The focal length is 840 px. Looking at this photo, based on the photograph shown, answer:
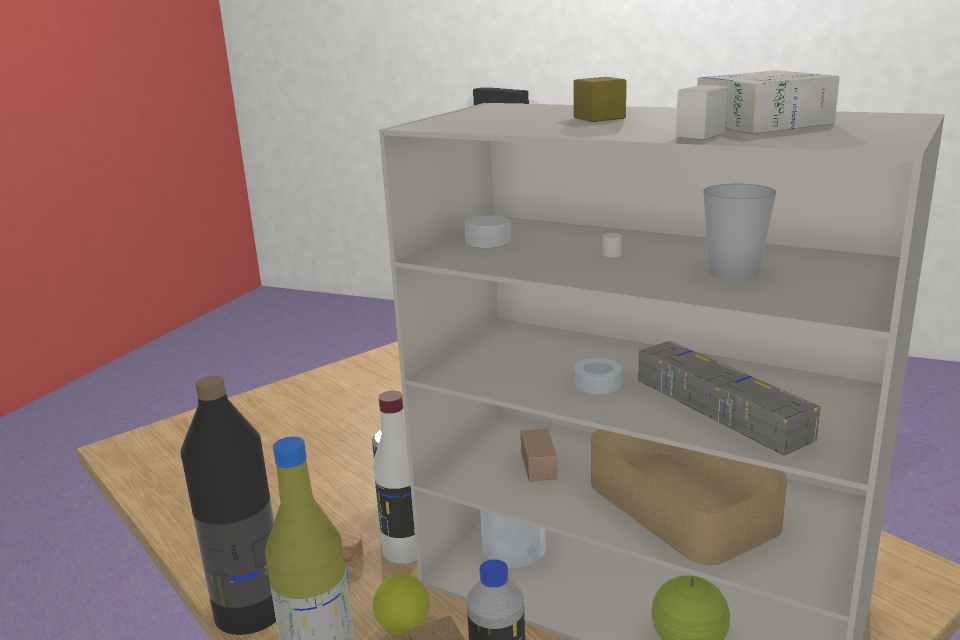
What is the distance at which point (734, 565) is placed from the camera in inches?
33.11

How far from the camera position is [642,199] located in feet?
3.150

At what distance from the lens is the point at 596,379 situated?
893mm

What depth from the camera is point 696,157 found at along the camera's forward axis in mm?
912

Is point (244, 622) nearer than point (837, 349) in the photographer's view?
No

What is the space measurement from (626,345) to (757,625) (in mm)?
353

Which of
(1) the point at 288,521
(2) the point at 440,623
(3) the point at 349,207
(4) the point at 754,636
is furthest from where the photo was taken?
(3) the point at 349,207

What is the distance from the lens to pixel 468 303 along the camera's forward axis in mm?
1051

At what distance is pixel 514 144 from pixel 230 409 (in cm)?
45.7

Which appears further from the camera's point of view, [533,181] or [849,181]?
[533,181]

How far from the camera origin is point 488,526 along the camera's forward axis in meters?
1.067

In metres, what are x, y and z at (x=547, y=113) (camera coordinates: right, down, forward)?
(0.074, -0.225, 0.912)

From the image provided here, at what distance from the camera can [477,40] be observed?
3.793m

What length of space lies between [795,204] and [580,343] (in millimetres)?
299

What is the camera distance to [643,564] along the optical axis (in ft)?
3.504

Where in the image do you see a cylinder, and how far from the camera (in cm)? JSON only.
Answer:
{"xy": [351, 545], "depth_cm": 110.2}

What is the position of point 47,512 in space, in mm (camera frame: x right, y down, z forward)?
(-1407, 626, 2718)

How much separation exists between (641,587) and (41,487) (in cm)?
251.5
